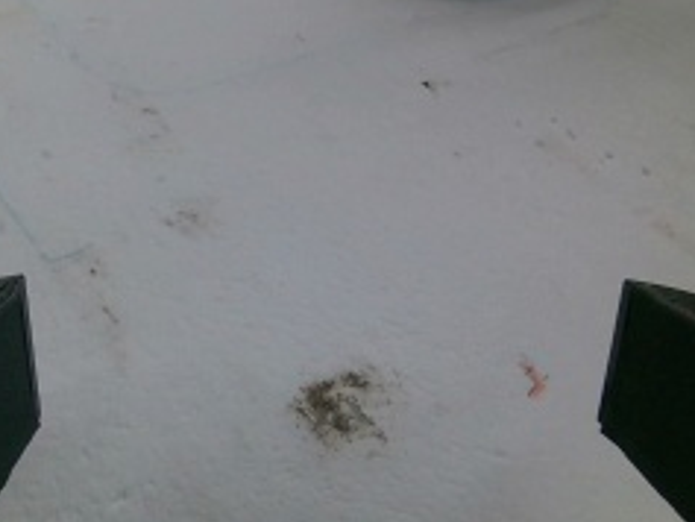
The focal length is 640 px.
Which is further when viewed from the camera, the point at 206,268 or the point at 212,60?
the point at 212,60

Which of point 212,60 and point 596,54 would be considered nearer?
point 212,60

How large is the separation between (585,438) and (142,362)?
0.378 ft

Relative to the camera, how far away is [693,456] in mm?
90

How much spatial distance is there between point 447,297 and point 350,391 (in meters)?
0.047

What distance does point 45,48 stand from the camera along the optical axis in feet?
0.773

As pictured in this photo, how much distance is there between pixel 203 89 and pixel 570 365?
0.158 metres

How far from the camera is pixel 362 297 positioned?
0.187 m

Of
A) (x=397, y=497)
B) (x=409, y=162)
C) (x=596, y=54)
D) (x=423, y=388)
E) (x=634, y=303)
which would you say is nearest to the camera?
(x=634, y=303)

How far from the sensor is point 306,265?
191mm

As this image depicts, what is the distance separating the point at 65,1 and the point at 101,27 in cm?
2.6

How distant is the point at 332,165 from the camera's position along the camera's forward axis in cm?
22.4

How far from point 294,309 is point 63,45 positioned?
0.495 ft

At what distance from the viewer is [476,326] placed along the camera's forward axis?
189 millimetres

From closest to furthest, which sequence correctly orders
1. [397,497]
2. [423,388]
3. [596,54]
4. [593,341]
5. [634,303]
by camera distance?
[634,303], [397,497], [423,388], [593,341], [596,54]

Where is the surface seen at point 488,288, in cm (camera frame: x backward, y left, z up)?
(-20.1, -4.2, -0.9)

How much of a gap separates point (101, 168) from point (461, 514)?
0.146 m

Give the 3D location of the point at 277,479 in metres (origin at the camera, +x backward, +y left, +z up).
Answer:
(-0.145, 0.016, -0.050)

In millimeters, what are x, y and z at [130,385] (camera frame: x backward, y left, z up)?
(-151, 53, -31)

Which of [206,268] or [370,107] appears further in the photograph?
[370,107]

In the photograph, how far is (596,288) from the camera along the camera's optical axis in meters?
0.211

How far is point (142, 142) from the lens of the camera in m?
0.211

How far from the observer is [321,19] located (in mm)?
293
